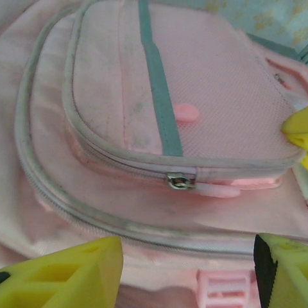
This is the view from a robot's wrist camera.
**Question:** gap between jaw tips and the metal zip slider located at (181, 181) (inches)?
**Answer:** 1.7 in.

